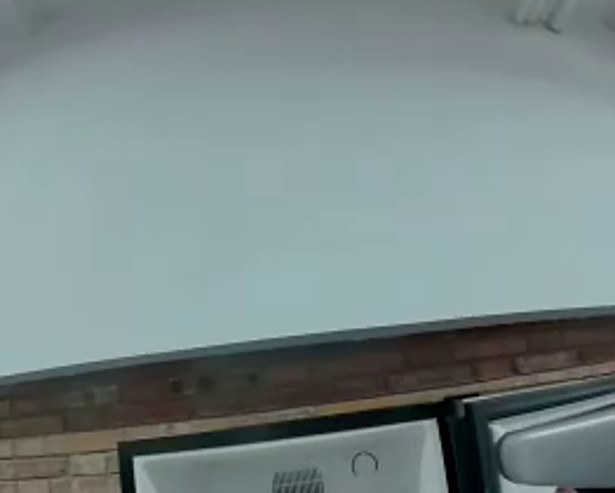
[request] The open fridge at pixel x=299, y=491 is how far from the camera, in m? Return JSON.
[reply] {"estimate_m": 0.481}
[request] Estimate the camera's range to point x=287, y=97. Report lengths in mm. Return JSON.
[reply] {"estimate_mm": 1081}
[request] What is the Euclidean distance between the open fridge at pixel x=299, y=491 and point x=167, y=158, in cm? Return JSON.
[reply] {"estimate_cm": 87.0}
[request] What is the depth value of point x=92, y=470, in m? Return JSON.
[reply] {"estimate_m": 0.666}
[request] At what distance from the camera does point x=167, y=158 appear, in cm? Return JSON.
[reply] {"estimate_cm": 96.0}
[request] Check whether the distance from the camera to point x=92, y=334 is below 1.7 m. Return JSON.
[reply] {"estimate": true}
